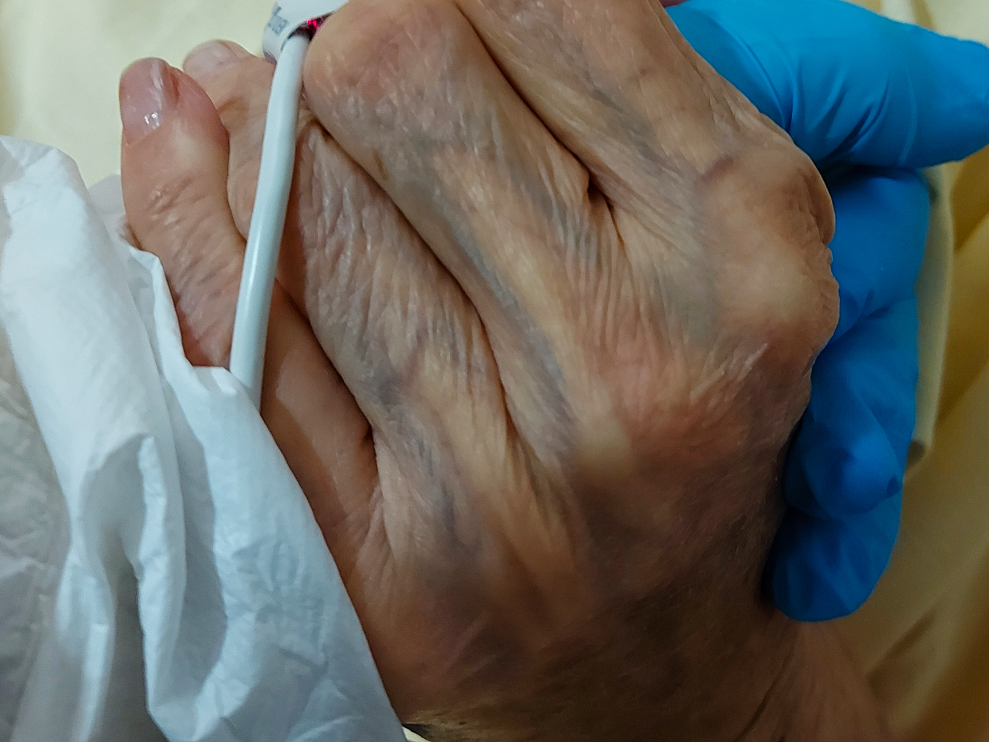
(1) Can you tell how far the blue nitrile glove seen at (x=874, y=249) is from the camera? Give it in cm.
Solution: 21.7 centimetres
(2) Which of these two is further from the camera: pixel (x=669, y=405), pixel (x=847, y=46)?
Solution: Pixel (x=847, y=46)
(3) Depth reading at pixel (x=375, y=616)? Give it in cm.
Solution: 17.1 centimetres
